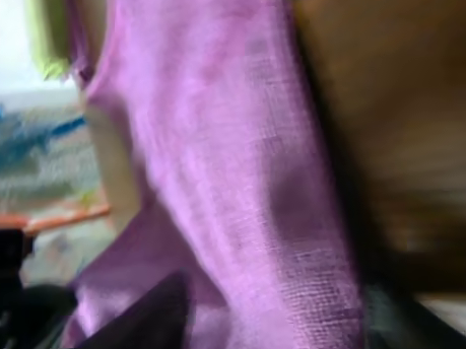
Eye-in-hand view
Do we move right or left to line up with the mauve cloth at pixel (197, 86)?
left
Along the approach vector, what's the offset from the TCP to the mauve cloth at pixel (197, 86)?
8.8 centimetres
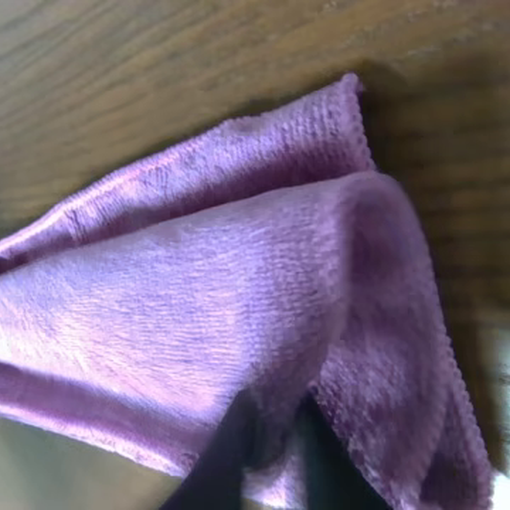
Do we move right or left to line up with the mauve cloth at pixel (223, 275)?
left
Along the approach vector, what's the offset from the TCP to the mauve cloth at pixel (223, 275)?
2.9 centimetres
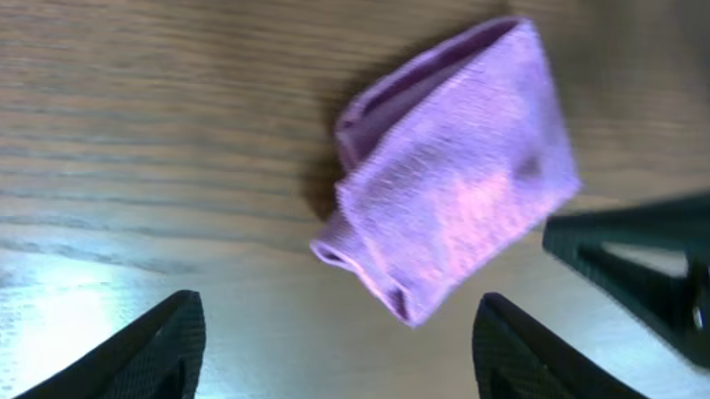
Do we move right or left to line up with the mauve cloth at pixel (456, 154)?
right
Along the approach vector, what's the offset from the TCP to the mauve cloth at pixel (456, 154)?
14.7 centimetres
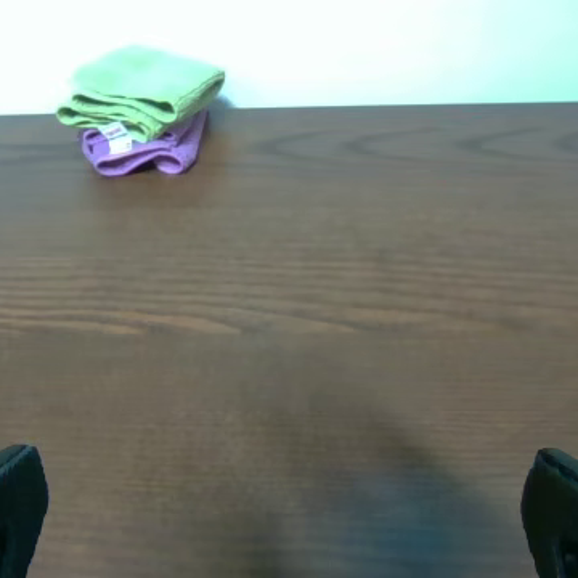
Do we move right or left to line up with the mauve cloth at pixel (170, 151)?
left
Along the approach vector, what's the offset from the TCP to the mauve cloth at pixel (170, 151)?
39.8 centimetres
